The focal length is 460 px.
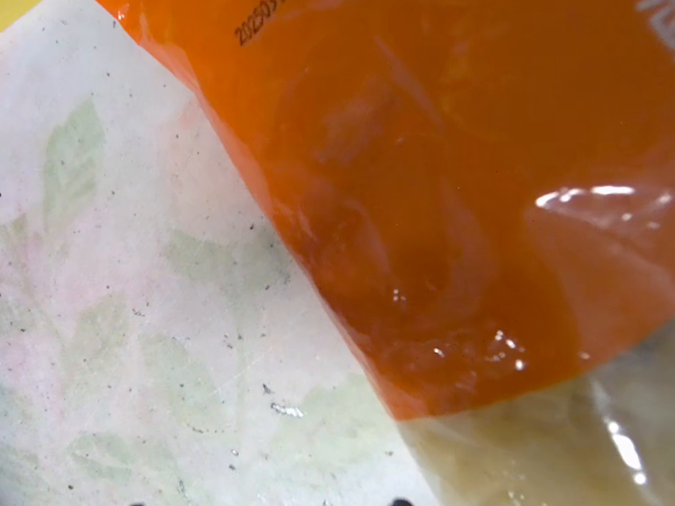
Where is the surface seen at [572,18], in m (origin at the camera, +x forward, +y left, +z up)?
(0.083, -0.037, 0.036)

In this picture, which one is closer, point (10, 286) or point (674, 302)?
point (674, 302)

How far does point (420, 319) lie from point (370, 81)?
0.156 ft

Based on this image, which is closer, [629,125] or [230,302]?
[629,125]

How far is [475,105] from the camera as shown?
9.0 cm

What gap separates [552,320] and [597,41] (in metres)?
0.045

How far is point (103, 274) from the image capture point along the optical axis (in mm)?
170

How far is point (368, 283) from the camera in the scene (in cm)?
10.5

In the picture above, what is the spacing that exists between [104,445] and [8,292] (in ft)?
0.253

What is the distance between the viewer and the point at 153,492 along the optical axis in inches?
6.98

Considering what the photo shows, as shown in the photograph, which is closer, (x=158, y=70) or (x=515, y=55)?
(x=515, y=55)

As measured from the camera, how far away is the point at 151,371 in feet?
0.558

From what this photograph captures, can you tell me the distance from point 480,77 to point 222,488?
0.156 meters

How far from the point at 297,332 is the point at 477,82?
0.307ft

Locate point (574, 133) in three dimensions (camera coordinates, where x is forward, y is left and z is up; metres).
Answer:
(0.085, -0.039, 0.019)

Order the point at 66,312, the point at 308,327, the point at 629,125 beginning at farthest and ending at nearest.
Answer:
1. the point at 66,312
2. the point at 308,327
3. the point at 629,125

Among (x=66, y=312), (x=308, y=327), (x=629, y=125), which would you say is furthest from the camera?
(x=66, y=312)

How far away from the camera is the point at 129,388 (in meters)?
0.174

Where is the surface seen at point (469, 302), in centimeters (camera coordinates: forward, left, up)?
(9.7, -2.5, -0.9)

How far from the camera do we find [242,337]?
16.0cm

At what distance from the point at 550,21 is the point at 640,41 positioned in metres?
0.013

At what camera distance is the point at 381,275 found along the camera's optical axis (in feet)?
0.340

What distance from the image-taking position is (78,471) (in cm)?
18.6
